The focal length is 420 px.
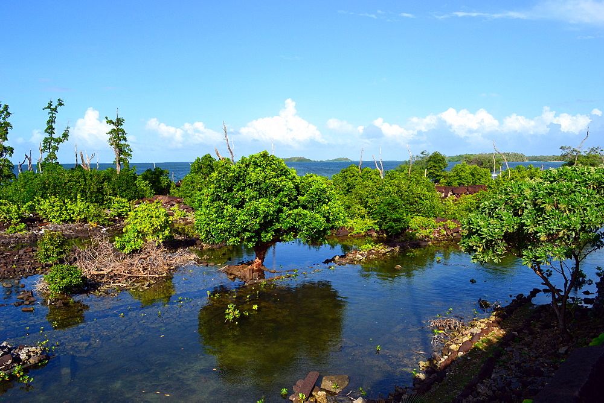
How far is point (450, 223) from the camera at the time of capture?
3834 centimetres

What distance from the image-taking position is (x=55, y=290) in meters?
21.5

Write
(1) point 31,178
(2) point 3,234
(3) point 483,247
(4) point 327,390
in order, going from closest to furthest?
(4) point 327,390
(3) point 483,247
(2) point 3,234
(1) point 31,178

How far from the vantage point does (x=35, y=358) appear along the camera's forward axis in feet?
47.6

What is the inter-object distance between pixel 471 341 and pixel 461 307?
4.90 meters

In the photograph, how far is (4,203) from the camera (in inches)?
1578

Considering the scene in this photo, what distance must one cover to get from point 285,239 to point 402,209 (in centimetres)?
1351

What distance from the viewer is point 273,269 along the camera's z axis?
91.0 ft

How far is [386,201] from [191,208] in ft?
88.4

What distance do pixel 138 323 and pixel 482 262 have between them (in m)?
14.8

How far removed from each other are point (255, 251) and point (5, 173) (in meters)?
47.5

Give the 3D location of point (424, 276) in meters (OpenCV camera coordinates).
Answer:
(7.67, 4.72, 26.05)

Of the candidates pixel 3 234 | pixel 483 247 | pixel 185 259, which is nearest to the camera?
pixel 483 247

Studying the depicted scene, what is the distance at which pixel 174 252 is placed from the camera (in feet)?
104

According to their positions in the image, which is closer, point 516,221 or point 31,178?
point 516,221

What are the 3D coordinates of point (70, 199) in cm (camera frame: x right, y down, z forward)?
(-2447, -16, 4388)

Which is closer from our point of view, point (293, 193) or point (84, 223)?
point (293, 193)

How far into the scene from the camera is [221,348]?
15906mm

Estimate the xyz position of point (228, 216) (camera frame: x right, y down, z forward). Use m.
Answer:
(-4.06, 0.82, 22.98)

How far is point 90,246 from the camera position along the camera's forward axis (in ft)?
107

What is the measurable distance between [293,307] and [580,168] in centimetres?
1331

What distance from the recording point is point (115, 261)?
24.4 meters
